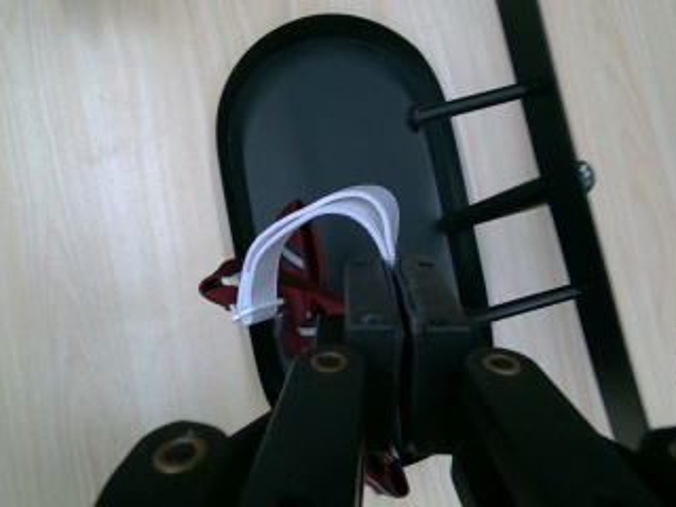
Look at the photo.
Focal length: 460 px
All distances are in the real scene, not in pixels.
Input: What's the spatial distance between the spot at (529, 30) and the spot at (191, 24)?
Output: 266 millimeters
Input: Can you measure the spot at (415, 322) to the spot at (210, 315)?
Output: 264 millimeters
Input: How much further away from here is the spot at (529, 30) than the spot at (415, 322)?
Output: 59 millimeters
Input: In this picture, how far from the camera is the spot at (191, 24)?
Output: 326 millimeters
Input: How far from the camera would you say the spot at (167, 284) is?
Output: 320 millimeters
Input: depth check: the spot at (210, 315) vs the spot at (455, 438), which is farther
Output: The spot at (210, 315)
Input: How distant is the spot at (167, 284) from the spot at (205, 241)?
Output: 39 millimeters
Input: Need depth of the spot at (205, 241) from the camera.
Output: 322 millimeters
